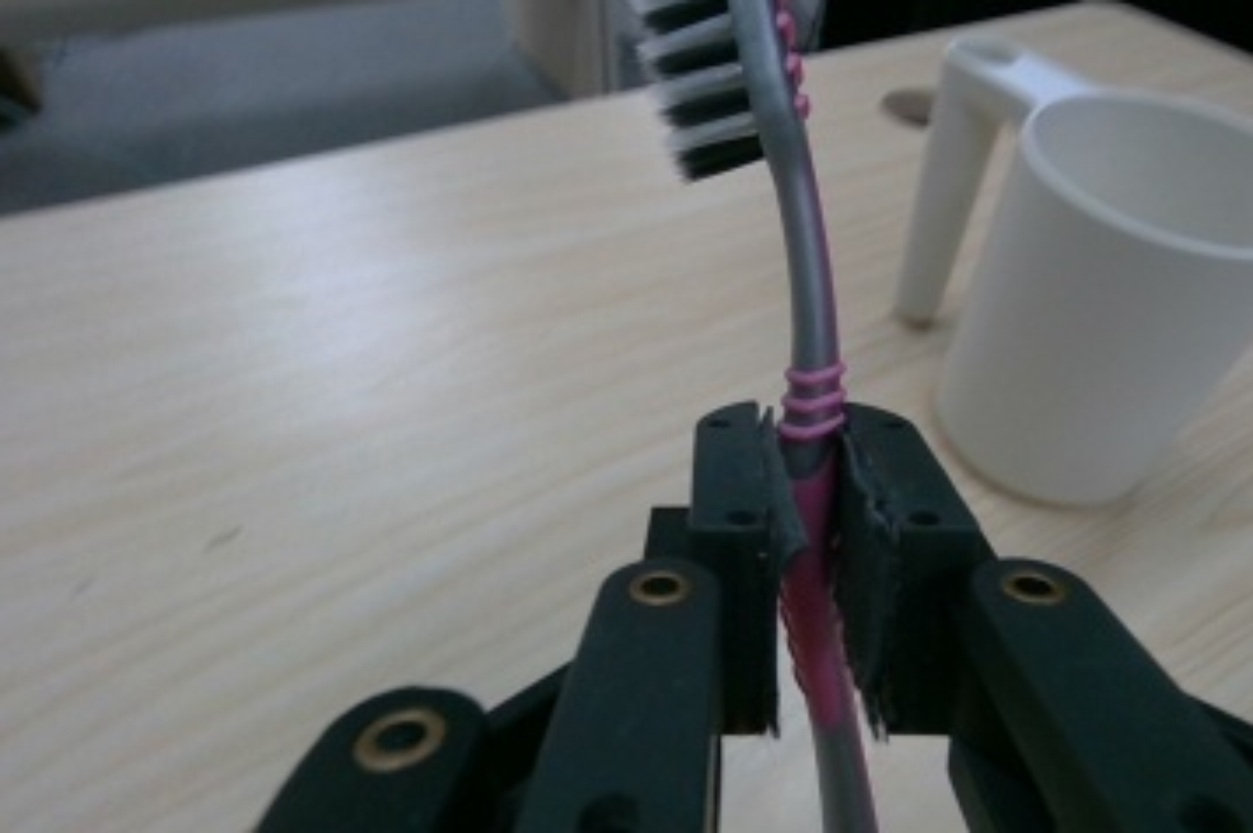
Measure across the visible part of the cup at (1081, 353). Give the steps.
Physical size ≈ 11.7 cm
Edge pixels: (1036, 499), (1162, 95)
Size in the image = √((1162 - 1036)² + (499 - 95)²) = 423 px
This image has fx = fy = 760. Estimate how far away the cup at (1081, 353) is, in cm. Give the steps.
Depth = focal length × physical size / size in the image = 760 × 11.7 / 423 = 21.0 cm
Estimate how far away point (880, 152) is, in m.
0.383
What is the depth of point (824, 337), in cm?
9.0
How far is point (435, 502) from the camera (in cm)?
22.3
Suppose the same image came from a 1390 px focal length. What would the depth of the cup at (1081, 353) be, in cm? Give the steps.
Depth = focal length × physical size / size in the image = 1390 × 11.7 / 423 = 38.4 cm
